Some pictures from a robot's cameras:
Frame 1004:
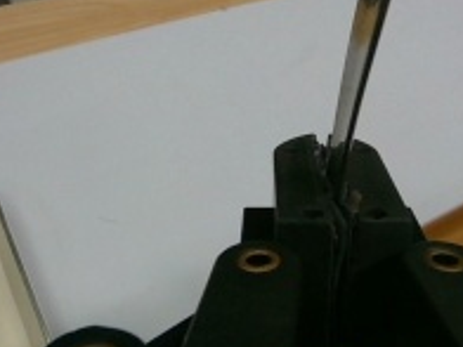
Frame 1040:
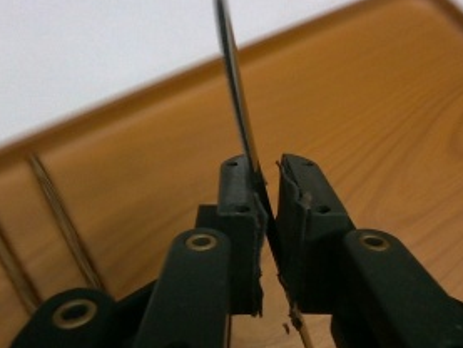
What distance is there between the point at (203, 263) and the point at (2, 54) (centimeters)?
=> 18 cm
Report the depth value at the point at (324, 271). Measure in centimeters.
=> 8 cm
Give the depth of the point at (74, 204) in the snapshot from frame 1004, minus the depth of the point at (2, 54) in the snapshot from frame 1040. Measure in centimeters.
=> 8 cm
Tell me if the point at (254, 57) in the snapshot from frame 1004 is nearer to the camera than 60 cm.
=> yes
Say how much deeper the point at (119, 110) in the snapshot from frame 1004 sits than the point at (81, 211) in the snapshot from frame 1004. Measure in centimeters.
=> 5 cm
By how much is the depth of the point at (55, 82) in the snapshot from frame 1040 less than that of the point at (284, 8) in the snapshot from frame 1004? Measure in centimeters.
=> 21 cm
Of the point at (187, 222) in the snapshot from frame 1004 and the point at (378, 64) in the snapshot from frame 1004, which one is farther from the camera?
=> the point at (378, 64) in the snapshot from frame 1004
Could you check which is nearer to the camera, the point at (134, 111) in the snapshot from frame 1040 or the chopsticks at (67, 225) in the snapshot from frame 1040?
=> the chopsticks at (67, 225) in the snapshot from frame 1040
